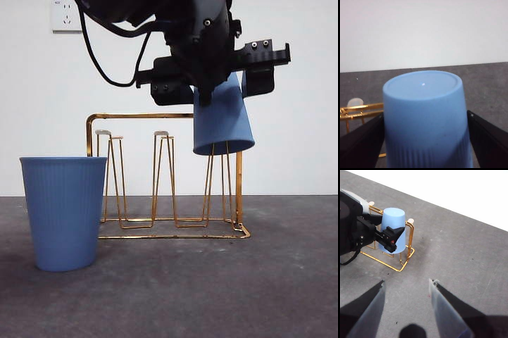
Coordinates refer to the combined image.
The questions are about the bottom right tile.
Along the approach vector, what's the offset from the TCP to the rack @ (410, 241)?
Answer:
37.7 cm ahead.
